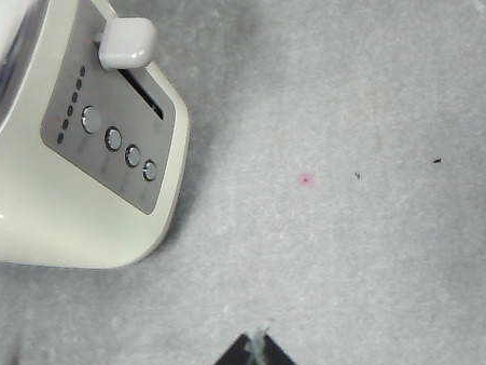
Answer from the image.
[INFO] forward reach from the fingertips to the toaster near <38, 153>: 111mm
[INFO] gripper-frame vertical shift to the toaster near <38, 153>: 32mm up
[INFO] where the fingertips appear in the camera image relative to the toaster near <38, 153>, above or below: below
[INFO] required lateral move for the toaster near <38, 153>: left
